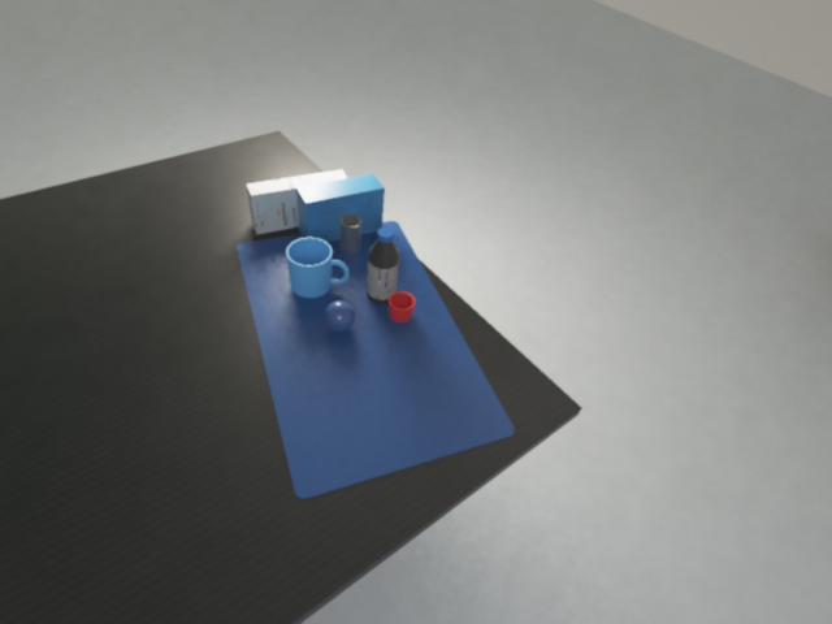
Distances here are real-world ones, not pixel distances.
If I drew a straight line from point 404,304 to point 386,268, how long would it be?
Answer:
3.9 inches
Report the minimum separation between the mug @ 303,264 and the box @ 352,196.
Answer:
3.0 inches
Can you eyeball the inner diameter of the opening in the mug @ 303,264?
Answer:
3.3 inches
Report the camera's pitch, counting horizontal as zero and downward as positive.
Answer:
46°
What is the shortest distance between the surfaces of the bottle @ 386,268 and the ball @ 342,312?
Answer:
2.5 inches
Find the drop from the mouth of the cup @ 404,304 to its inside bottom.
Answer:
1.3 inches
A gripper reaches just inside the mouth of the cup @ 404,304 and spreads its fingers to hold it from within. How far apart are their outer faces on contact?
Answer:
1.8 inches
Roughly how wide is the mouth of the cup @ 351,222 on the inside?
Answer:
1.8 inches
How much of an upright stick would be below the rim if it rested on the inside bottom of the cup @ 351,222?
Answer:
2.7 inches
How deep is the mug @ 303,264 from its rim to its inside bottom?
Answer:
3.2 inches
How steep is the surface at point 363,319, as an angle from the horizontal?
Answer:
0°
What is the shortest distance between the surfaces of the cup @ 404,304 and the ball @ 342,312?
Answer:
2.8 inches
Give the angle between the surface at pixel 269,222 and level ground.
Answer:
90°
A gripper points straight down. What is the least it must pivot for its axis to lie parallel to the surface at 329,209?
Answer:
0°
